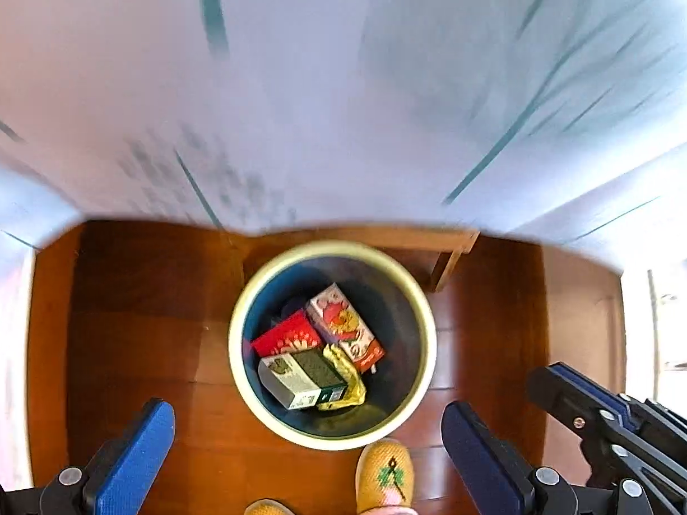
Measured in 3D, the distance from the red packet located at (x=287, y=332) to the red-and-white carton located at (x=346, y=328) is 3 inches.
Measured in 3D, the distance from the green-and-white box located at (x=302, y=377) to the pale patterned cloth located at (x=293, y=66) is 16 inches.
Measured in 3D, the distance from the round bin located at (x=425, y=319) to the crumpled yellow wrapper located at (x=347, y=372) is 5 inches.
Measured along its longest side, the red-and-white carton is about 5 inches.
